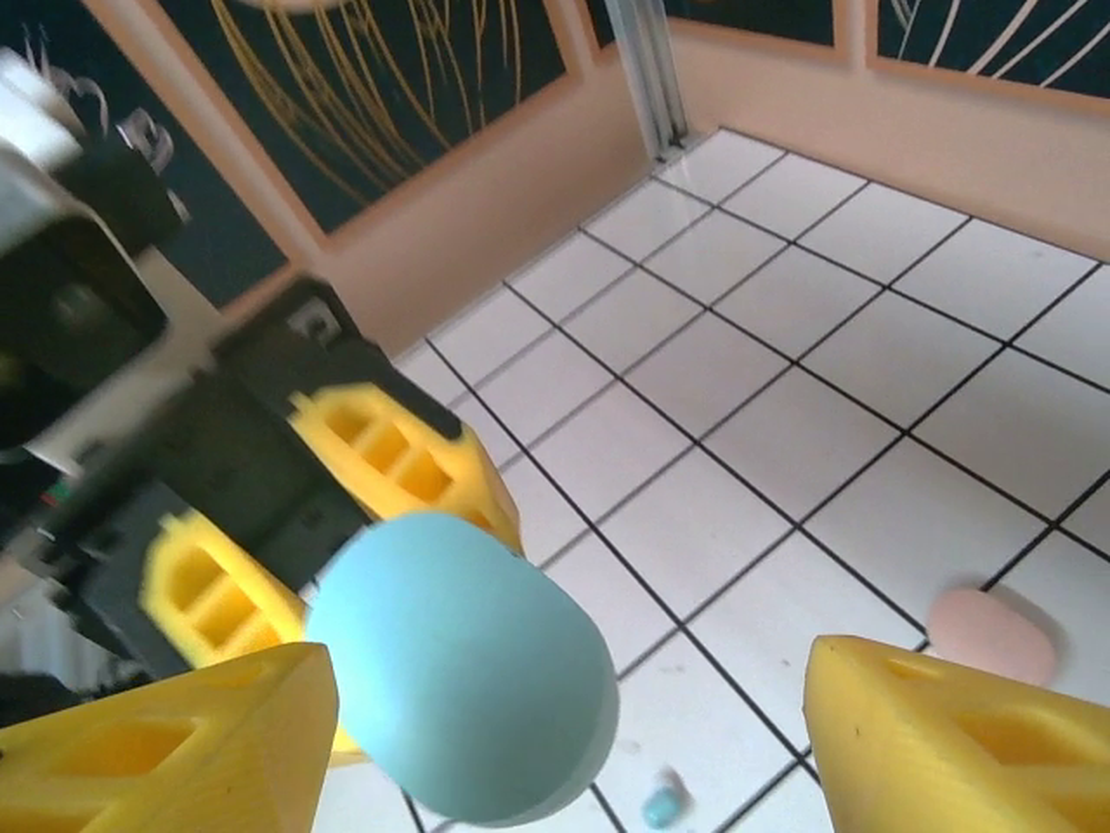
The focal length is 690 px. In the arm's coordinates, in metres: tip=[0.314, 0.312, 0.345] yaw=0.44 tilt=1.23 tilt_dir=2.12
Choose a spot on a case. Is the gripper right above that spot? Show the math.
Case: at (460, 669)
Where the gripper would land: (607, 721)
Gap right in the picture ~ -0.020 m
Gap up in the picture ~ 0.007 m
Picture right, in the arm's axes = (cos(yaw), sin(yaw)) = (cos(0.44), sin(0.44)) = (0.905, 0.426)
Picture up, in the arm's axes = (-sin(yaw), cos(yaw)) = (-0.426, 0.905)
Move = gap right * picture right + gap up * picture up = -0.020 * (0.905, 0.426) + 0.007 * (-0.426, 0.905) = (-0.021, -0.002) m
Goal = tip + move = (0.314, 0.312) + (-0.021, -0.002) = (0.293, 0.310) m
Distance to move = sqrt((-0.021)**2 + (-0.002)**2) = 0.021 m
Lined up (within 0.02 m)? 0.021 >= 0.02, so no
